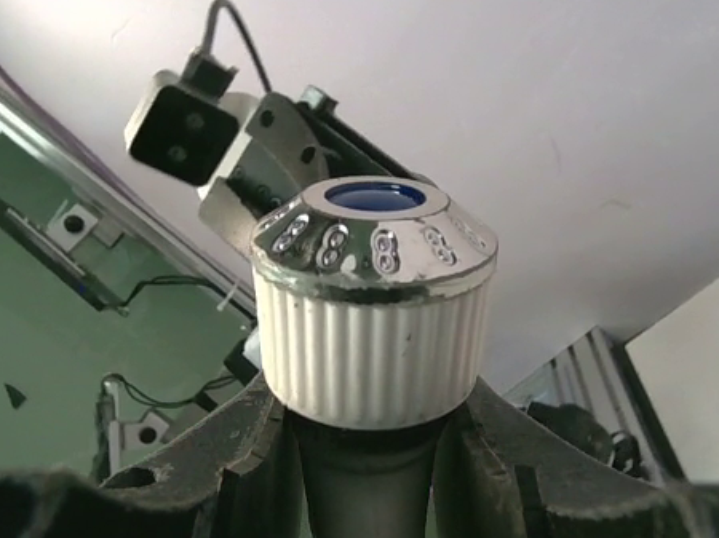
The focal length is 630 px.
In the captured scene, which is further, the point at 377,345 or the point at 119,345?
the point at 119,345

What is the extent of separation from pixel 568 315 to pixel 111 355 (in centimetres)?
72.9

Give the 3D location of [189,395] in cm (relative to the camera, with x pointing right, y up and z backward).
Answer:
(-24.2, -18.0, -89.3)

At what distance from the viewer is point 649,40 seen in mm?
640

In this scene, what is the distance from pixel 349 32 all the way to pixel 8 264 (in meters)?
0.677

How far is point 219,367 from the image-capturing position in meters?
0.898

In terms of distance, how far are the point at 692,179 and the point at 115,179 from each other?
68.4cm

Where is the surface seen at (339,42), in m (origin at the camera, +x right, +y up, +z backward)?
(-0.021, 0.245, -0.680)

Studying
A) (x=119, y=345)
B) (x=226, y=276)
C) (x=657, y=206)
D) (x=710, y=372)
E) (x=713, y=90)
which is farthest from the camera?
(x=119, y=345)

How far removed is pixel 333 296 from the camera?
87mm

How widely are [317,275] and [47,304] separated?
1.067 m

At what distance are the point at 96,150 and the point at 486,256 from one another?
77.0cm

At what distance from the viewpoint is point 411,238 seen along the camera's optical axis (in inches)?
3.59

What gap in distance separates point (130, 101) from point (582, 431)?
0.604m

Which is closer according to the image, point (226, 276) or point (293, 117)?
point (293, 117)

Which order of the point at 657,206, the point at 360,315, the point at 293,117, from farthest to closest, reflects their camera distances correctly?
the point at 657,206 → the point at 293,117 → the point at 360,315

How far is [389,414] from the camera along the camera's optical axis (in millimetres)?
95

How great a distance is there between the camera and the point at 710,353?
604 millimetres

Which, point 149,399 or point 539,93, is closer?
point 539,93

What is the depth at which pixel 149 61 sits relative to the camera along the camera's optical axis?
0.712 meters

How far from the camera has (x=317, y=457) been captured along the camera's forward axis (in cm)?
8.1

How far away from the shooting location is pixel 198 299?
0.844m

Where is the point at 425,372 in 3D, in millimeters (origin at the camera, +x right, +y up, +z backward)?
(10, -16, -93)
